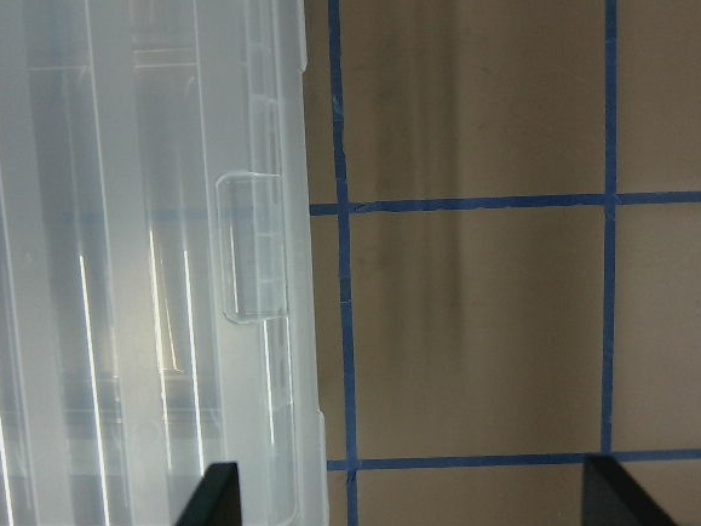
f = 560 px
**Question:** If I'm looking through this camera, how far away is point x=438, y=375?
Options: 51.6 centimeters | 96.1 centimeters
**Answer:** 51.6 centimeters

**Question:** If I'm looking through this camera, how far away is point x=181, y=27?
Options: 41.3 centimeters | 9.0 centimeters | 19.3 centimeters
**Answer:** 41.3 centimeters

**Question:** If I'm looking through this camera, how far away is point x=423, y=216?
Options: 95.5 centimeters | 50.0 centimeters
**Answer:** 50.0 centimeters

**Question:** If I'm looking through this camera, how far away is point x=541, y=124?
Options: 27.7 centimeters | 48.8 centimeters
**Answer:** 48.8 centimeters

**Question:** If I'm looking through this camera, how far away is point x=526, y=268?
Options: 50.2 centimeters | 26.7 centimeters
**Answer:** 50.2 centimeters

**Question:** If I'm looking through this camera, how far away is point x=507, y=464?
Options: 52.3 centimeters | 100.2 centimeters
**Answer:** 52.3 centimeters

